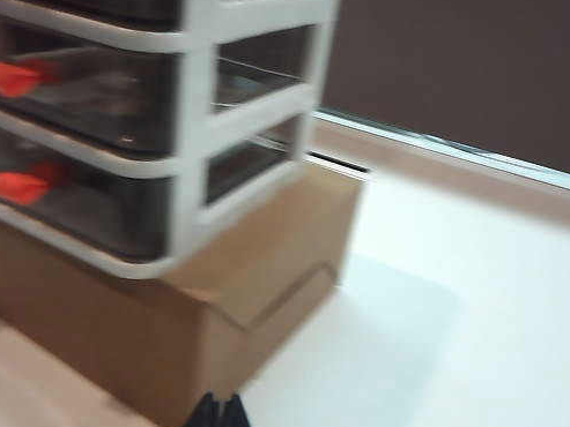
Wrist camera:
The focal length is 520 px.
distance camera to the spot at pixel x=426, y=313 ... 39.3 cm
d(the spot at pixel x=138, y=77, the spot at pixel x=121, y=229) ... 6.8 cm
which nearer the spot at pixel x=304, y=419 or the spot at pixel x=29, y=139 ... the spot at pixel x=29, y=139
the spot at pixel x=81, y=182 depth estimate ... 22.8 cm
